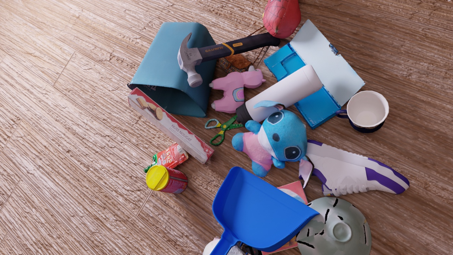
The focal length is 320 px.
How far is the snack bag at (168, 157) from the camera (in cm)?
96.0
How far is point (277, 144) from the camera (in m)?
0.737
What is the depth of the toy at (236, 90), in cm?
91.4
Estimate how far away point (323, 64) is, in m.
0.827
